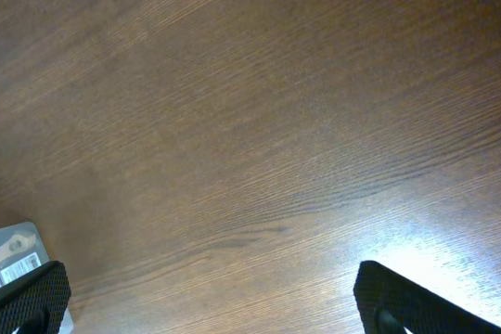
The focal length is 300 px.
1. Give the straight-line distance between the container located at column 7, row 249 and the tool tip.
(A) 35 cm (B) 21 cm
(A)
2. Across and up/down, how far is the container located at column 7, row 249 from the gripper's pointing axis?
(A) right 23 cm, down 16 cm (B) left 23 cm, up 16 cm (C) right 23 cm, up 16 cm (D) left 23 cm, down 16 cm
(D)
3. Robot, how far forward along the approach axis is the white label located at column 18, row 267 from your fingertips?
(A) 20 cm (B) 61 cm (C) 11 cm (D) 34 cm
(A)
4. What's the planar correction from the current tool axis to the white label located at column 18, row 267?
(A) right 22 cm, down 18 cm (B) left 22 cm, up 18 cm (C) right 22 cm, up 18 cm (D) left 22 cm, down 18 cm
(D)
